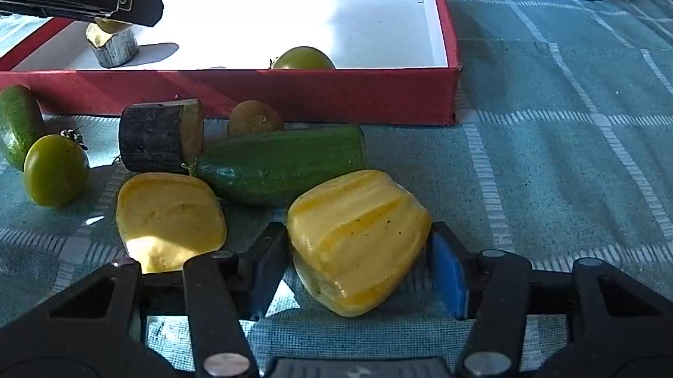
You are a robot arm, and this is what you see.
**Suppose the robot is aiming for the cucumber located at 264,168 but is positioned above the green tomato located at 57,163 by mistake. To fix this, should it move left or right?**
right

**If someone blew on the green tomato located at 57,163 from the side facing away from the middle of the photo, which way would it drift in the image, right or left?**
right

